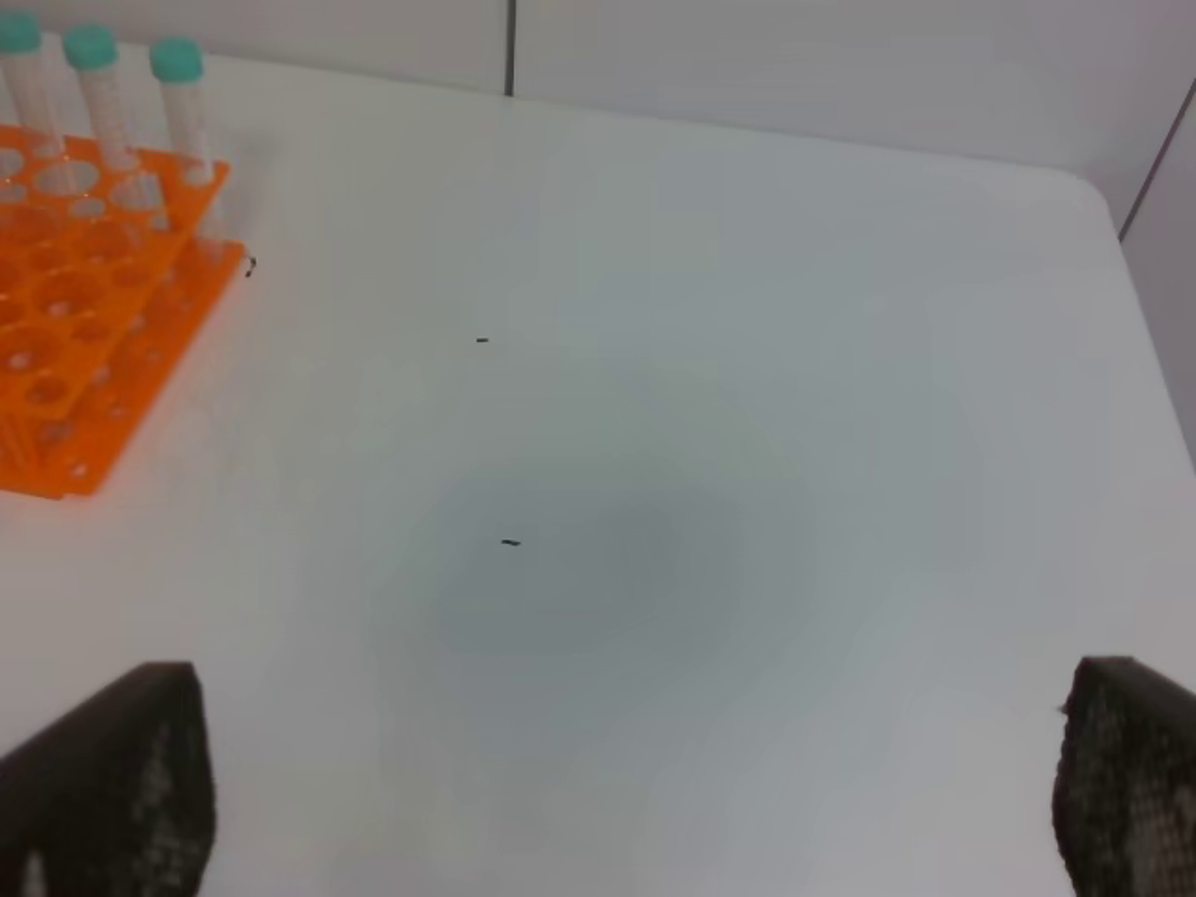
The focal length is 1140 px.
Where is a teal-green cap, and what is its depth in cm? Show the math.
Pixel: (176, 56)
Edge pixels: (152, 60), (200, 60)
Span in pixels = 200 - 152 = 48 px
Actual span ≈ 1.9 cm
Depth = focal length * actual span / span in pixels = 1140 * 1.9 / 48 = 45.1 cm
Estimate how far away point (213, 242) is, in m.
0.544
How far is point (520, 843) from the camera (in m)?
0.391
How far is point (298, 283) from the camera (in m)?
0.574
